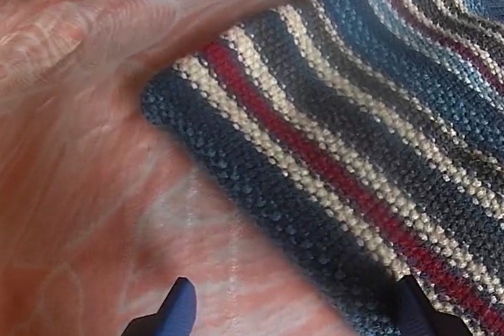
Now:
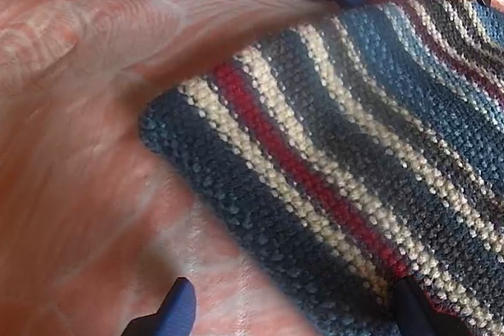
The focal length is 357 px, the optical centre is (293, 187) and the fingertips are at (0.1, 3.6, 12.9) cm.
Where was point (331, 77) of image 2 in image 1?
[309, 49]
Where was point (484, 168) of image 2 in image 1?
[456, 121]
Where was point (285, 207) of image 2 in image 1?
[268, 160]
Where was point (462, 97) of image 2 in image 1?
[435, 60]
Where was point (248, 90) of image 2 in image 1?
[234, 64]
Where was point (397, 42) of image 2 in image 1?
[373, 16]
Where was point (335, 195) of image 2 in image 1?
[314, 148]
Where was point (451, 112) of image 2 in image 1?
[424, 73]
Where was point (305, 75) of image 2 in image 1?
[285, 49]
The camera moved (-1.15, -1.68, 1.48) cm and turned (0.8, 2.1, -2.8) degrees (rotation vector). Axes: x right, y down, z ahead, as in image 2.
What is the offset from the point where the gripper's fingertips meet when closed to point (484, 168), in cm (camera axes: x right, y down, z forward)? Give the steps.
Same point in image 1: (456, 121)
Lens distortion: too large to triangulate
Estimated depth ≈ 14.6 cm
Right of the camera ≈ 8.7 cm
Down from the camera ≈ -0.9 cm
Offset = (right, down, depth) - fingertips = (8.7, -0.9, 14.6) - (0.1, 3.6, 12.9) = (8.6, -4.5, 1.7) cm
Would the fingertips close on that exact spot? no
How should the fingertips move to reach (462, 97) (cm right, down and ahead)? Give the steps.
Same point in image 1: (435, 60)
Lens distortion: large, but it has little effect on this depth
Without the rotation = (435, 60) rotated by (-0.8, -2.1, 2.8) degrees = (425, 74)
Shift in x = 425 - 462 = -37 px
Pixels from centre = 425 - 293 = 132 px
Depth = (focal length × move right - pixels from centre × move ahead) / shift = (357 × (-1.15) - 132 × 1.48) / (-37) = (-410.55 - 195.36) / (-37) = -605.91 / (-37) = 16.4 cm
Right of the camera ≈ 8.7 cm
Down from the camera ≈ -4.6 cm
Offset = (right, down, depth) - fingertips = (8.7, -4.6, 16.4) - (0.1, 3.6, 12.9) = (8.6, -8.2, 3.5) cm
Would the fingertips close on that exact spot? no
